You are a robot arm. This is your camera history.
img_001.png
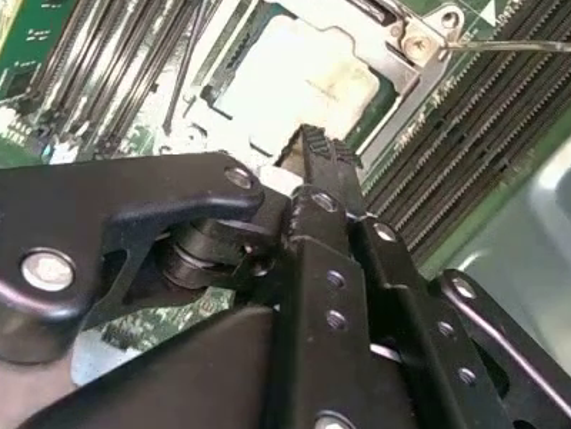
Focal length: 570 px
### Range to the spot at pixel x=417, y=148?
roughly 20.7cm

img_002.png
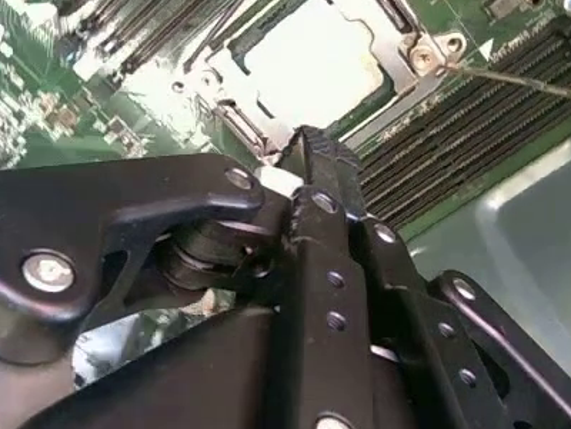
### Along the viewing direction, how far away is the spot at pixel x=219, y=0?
roughly 20.9cm

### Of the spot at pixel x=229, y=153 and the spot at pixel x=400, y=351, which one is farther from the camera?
the spot at pixel x=229, y=153

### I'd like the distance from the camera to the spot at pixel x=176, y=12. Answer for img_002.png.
roughly 21.0cm

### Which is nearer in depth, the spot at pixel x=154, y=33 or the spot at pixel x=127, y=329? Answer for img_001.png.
the spot at pixel x=154, y=33

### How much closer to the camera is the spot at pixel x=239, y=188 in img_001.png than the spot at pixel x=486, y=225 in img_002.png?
12.7cm

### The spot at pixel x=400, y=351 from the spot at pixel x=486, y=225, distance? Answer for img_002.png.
roughly 15.8cm

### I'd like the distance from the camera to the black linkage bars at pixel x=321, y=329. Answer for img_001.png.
roughly 8.0cm

